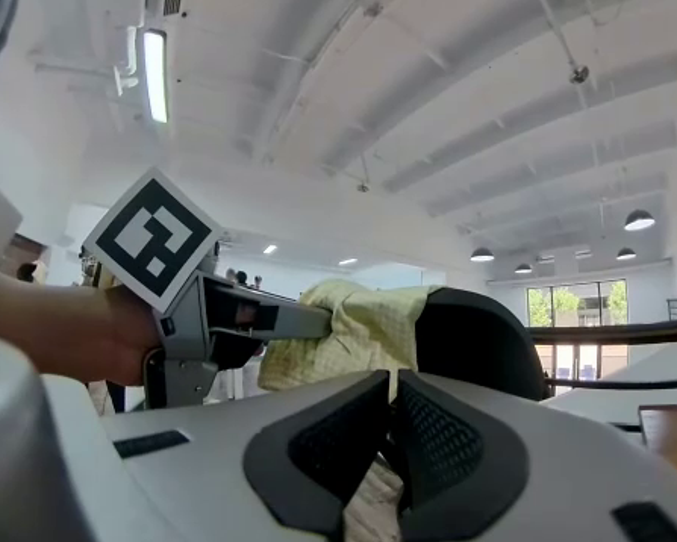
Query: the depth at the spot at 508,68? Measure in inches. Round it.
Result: 63 inches
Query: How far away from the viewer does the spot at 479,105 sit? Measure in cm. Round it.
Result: 226 centimeters
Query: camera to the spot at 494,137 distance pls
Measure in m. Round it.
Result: 2.67 meters
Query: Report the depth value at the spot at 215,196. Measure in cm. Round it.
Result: 362 centimeters
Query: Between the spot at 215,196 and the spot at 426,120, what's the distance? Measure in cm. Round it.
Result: 352 centimeters
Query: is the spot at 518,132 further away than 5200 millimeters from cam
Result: no
